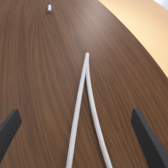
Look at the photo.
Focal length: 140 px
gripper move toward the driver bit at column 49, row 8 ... 0.082 metres to the left, 0.123 metres up, 0.265 metres forward
